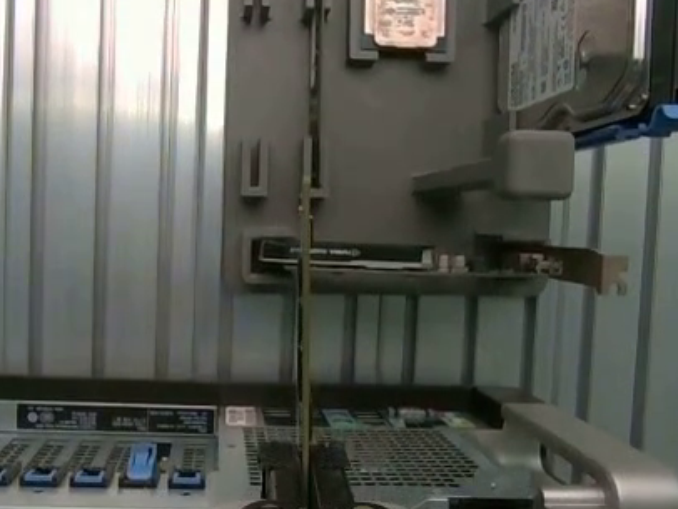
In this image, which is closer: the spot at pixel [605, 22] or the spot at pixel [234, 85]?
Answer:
the spot at pixel [605, 22]
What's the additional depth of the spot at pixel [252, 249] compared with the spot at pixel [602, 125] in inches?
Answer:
2.1 in
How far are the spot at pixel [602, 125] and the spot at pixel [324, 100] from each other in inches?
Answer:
6.4 in
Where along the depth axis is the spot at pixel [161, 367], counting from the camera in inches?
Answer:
15.9 in
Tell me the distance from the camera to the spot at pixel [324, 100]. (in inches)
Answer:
16.1 in
